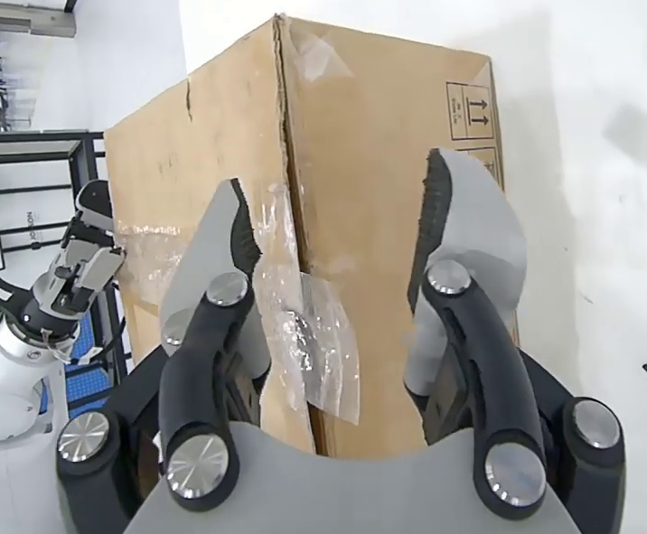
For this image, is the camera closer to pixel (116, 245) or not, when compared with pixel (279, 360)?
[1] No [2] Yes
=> [1] No
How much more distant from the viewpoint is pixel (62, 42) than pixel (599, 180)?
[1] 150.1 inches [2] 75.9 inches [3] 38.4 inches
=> [1] 150.1 inches
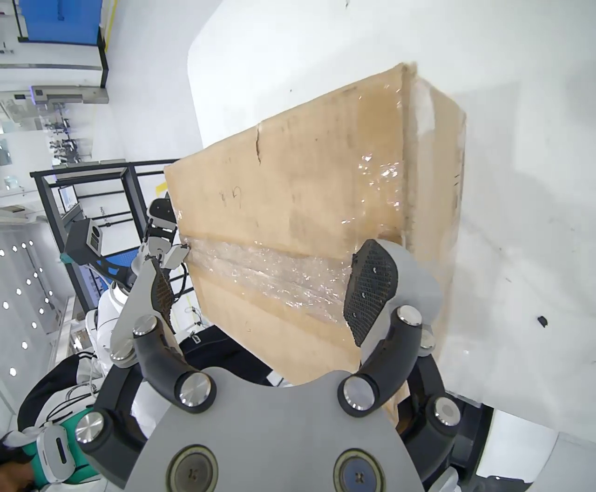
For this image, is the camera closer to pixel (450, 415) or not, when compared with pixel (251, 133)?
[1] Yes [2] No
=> [1] Yes
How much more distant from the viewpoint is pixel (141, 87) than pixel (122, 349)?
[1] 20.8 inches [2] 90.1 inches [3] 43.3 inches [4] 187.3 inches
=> [2] 90.1 inches
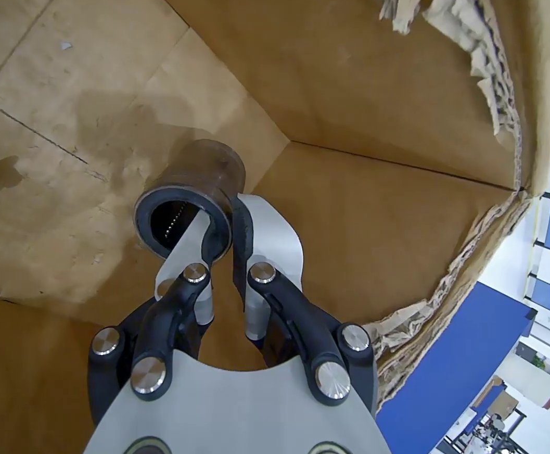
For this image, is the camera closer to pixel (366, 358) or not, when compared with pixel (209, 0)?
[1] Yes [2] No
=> [1] Yes
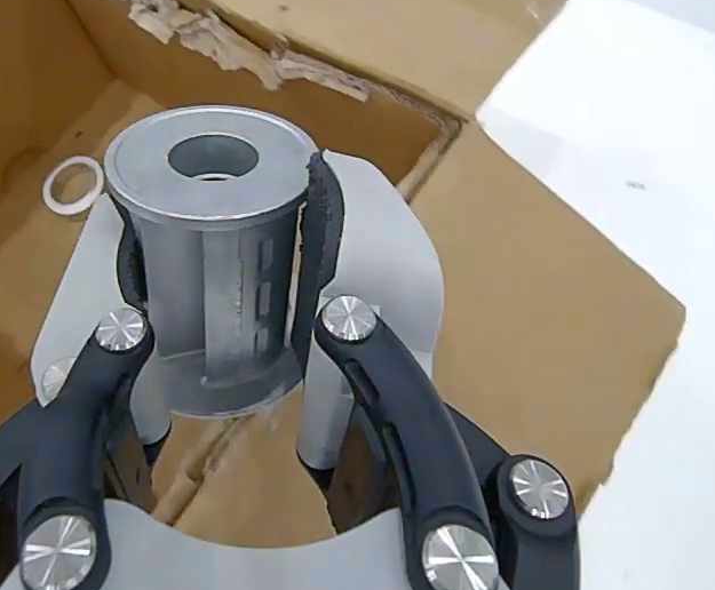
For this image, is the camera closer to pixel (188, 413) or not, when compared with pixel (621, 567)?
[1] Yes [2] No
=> [1] Yes
